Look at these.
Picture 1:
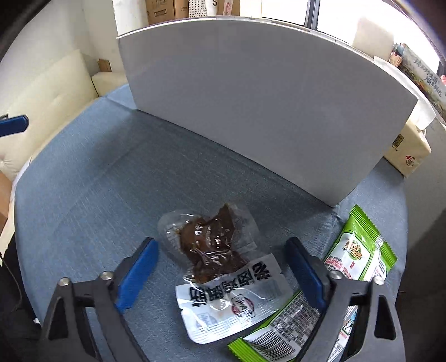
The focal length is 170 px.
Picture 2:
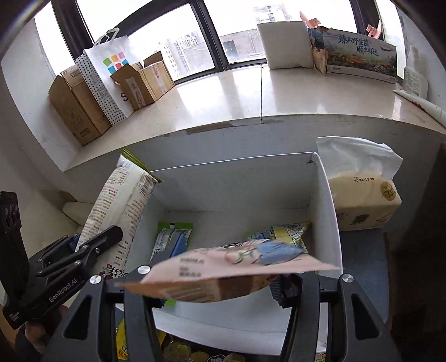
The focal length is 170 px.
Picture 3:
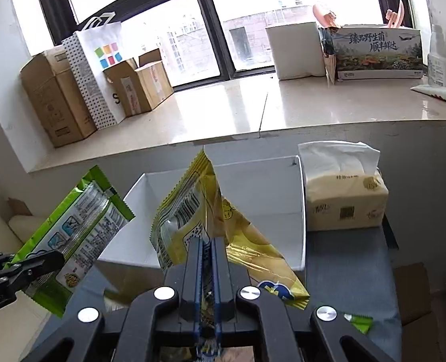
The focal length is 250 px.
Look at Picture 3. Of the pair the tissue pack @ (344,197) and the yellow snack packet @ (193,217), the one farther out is the tissue pack.
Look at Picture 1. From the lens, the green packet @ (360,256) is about 9 cm away.
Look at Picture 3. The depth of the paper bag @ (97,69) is 74 cm.
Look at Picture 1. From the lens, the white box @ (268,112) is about 11 cm away.
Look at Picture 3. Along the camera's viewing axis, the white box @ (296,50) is 66 cm out.
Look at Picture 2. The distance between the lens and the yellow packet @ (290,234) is 20 cm.
